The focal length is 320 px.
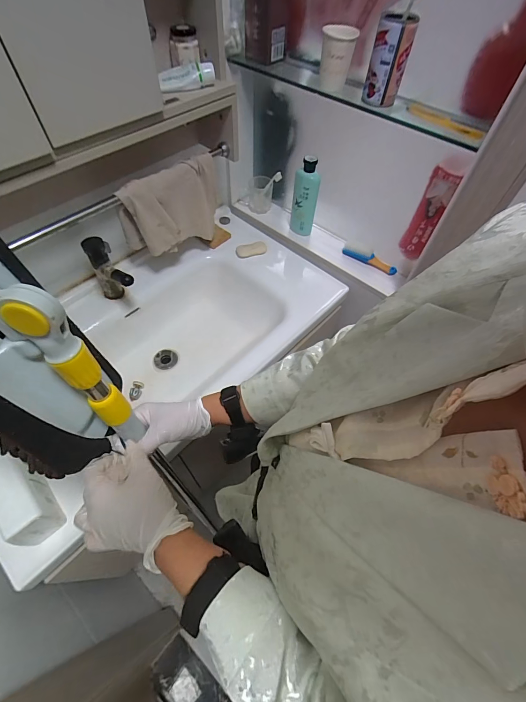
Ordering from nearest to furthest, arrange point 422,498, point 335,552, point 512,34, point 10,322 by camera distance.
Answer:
1. point 422,498
2. point 335,552
3. point 10,322
4. point 512,34

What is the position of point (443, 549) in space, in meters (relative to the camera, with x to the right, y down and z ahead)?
(0.095, 0.104, 0.169)

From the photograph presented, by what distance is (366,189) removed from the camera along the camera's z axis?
2.982 feet

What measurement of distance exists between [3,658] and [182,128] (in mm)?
936

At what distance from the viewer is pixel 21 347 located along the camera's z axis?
10.69 inches

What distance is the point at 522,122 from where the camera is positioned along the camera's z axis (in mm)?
468

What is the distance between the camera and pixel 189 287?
2.942 feet

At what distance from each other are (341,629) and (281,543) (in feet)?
0.290

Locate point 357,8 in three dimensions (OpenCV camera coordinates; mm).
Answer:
(178, -644, 605)

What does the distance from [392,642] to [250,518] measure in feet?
0.993

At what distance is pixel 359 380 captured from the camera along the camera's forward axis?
0.914ft

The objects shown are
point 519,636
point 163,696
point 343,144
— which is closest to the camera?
point 519,636

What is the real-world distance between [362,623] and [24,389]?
12.31 inches

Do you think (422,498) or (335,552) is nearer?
(422,498)

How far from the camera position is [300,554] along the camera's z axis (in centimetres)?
24.5

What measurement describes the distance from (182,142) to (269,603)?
2.704ft

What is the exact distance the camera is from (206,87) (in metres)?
0.630

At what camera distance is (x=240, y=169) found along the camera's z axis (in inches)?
41.67

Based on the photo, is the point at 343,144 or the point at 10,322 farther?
the point at 343,144

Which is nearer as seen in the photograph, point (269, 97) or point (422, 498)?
point (422, 498)

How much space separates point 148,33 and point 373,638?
2.908 ft

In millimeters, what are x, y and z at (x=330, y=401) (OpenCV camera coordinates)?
(62, 47, 295)

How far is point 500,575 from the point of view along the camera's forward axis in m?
0.143
